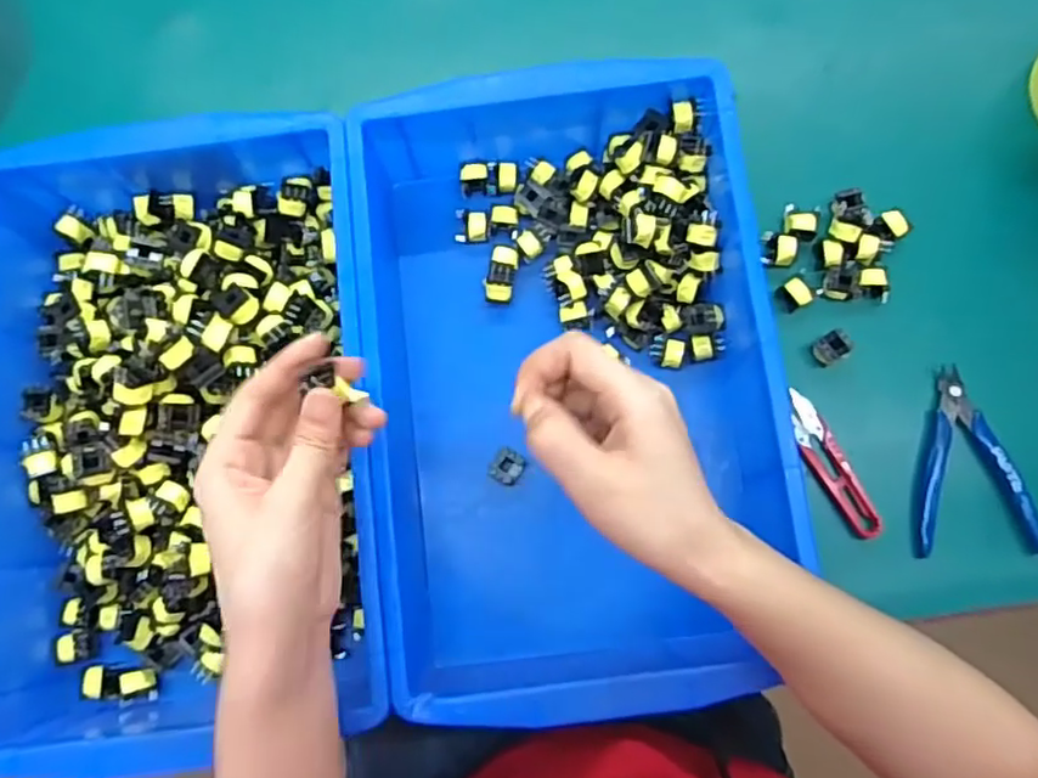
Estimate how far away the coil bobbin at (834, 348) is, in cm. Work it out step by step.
Edges: (812, 358), (849, 338)
True size ≈ 2.8 cm
Size in pixels = √((849 − 812)² + (358 − 338)²) = 42 px
Focal length ≈ 760 px
Depth = focal length × true size / size in pixels = 760 × 2.8 / 42 = 50.7 cm
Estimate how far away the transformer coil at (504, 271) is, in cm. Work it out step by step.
Edges: (507, 245), (495, 304)
True size ≈ 4.1 cm
Size in pixels = √((507 − 495)² + (304 − 245)²) = 60 px
Depth = focal length × true size / size in pixels = 760 × 4.1 / 60 = 51.9 cm
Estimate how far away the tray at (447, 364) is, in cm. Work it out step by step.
Edges: (546, 66), (613, 720)
True size ≈ 41.2 cm
Size in pixels = √((613 − 546)² + (720 − 66)²) = 657 px
Depth = focal length × true size / size in pixels = 760 × 41.2 / 657 = 47.7 cm
